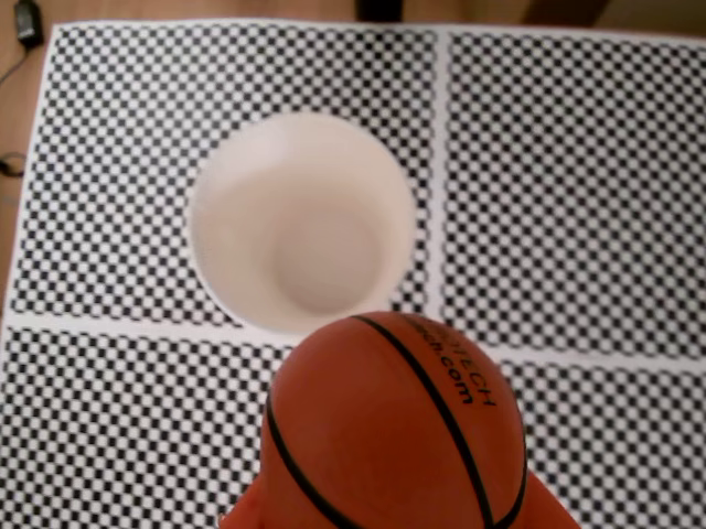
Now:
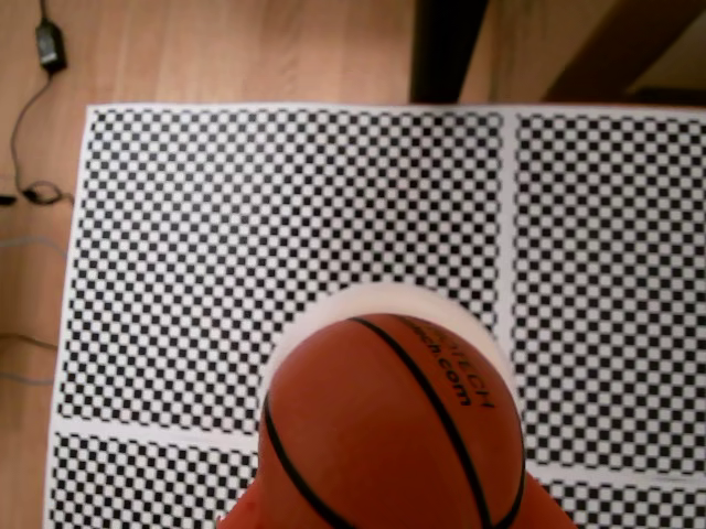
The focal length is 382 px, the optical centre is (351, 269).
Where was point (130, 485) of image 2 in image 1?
[80, 375]
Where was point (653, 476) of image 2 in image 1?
[574, 355]
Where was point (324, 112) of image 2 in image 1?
[274, 27]
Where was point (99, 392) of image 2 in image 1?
[52, 288]
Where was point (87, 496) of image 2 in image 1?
[37, 388]
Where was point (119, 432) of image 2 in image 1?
[70, 325]
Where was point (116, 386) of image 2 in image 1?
[69, 281]
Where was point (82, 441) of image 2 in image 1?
[34, 335]
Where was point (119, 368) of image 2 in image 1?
[72, 266]
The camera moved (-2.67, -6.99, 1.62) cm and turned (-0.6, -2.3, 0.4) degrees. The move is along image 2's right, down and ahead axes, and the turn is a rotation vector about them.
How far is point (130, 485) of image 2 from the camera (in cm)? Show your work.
Match in image 1: (80, 375)
Lens distortion: small
With the camera's turn undone = (80, 375) rotated by (0.6, 2.3, -0.4) degrees = (104, 370)
Parallax in y = 370 − 485 = -115 px
Pixels from centre = 370 − 269 = 101 px
Depth = (focal length × move down − pixels from centre × move ahead) / parallax = (382 × (-6.99) − 101 × 1.62) / (-115) = (-2670.18 − 163.62) / (-115) = -2833.8 / (-115) = 24.6 cm
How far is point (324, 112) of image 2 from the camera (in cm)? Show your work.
Match in image 1: (274, 27)
Lens distortion: small
With the camera's turn undone = (274, 27) rotated by (0.6, 2.3, -0.4) degrees = (288, 24)
Parallax in y = 24 − 112 = -88 px
Pixels from centre = 24 − 269 = -245 px
Depth = (focal length × move down − pixels from centre × move ahead) / parallax = (382 × (-6.99) − (-245) × 1.62) / (-88) = (-2670.18 − (-396.9)) / (-88) = -2273.28 / (-88) = 25.8 cm
